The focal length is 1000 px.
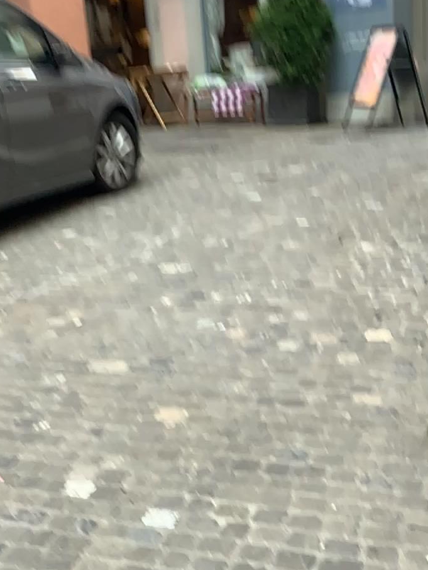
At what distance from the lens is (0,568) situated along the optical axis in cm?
253

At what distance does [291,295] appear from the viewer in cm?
487

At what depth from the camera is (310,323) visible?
444cm

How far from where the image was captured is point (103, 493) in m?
2.92

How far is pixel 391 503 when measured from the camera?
2.83m

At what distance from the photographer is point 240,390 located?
370 centimetres

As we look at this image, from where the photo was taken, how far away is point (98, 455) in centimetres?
318

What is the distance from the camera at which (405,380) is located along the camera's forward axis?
3.74 meters

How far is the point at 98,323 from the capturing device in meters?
4.59
